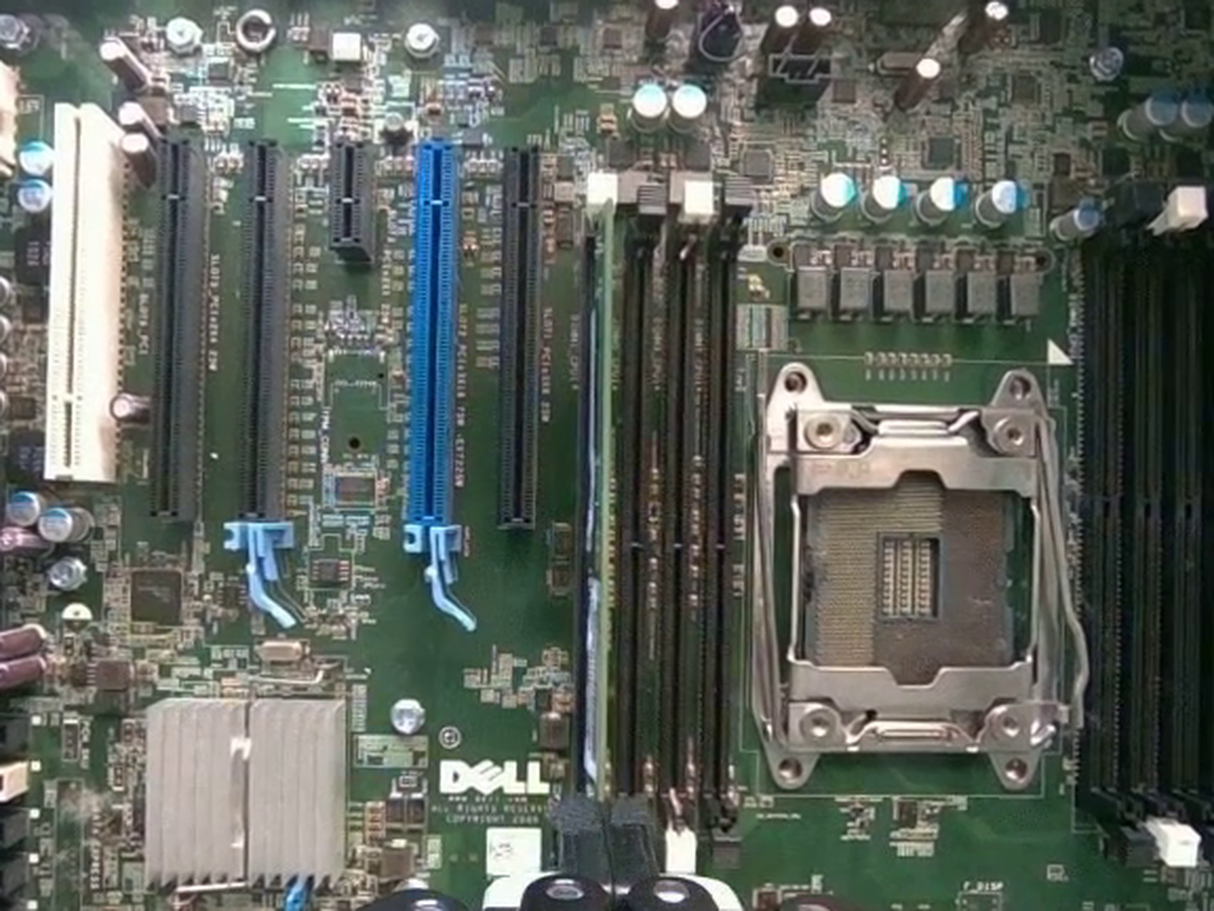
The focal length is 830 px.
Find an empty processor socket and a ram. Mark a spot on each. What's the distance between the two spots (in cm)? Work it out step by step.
Empty processor socket: pixel (909, 557), depth: about 20.3 cm
Ram: pixel (603, 507), depth: about 19.1 cm
Offset across the image: about 7.7 cm
Depth offset = 20.3 - 19.1 = 1.2 cm
Total distance = sqrt(offset across the image^2 + depth offset^2) = sqrt(7.7^2 + 1.2^2) = 7.8 cm
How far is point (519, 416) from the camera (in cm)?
20.0
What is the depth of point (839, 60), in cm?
20.7
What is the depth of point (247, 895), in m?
0.200
